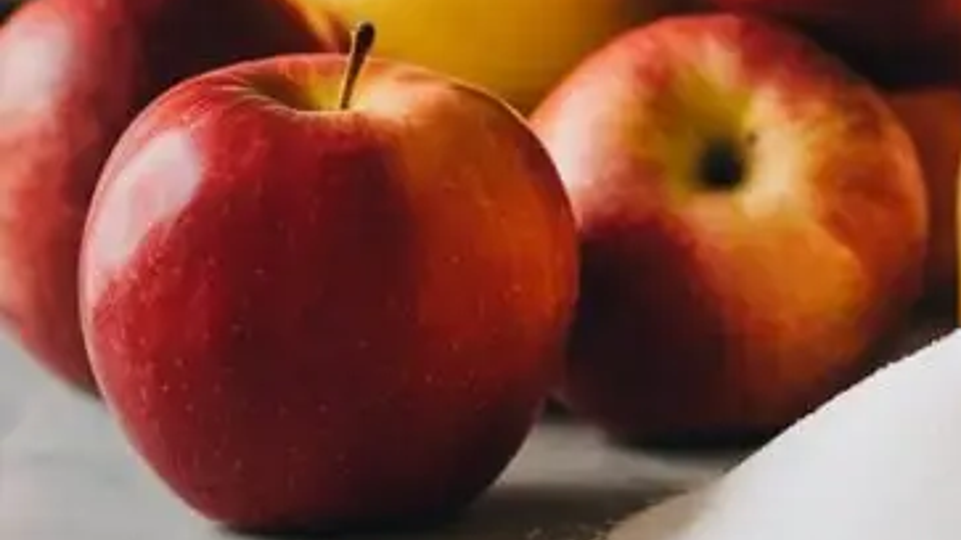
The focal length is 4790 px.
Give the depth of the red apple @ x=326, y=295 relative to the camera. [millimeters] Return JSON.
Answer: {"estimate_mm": 748}
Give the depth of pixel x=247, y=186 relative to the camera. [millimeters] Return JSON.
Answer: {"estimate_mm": 748}
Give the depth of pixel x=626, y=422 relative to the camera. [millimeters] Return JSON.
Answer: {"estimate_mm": 818}
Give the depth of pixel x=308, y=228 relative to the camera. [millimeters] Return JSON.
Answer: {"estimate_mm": 746}
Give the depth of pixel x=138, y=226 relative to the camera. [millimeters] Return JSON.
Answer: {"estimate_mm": 754}
